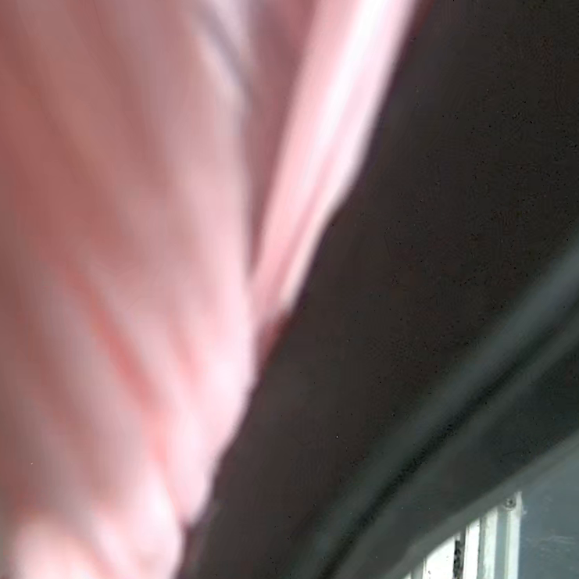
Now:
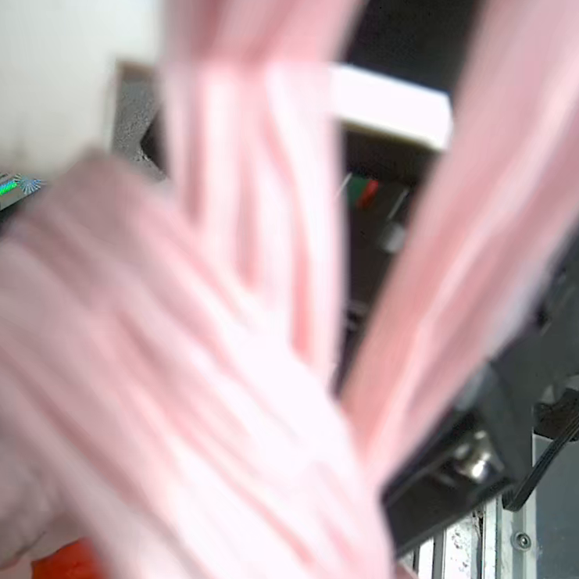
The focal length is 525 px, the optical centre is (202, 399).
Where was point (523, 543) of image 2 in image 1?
[509, 503]
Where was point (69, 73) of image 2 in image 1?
moved
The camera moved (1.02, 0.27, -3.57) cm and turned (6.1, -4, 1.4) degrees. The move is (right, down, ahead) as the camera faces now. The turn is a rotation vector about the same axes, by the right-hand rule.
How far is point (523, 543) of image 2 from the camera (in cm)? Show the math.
Same point in image 1: (509, 503)
Lens distortion: small, but non-square pixels can throw off triangulation
Depth by eye ≈ 37.5 cm
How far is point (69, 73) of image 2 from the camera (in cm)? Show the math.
Same point in image 1: it moved, so can't triangulate
Depth by eye ≈ 5.3 cm
